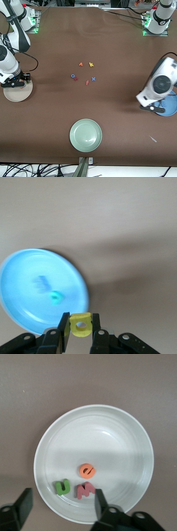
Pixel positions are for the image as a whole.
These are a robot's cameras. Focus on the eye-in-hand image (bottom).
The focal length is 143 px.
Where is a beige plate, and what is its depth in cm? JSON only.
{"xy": [102, 443], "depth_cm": 24.5}
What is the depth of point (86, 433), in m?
0.24
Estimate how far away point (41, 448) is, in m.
0.22
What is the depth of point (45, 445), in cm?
22.3
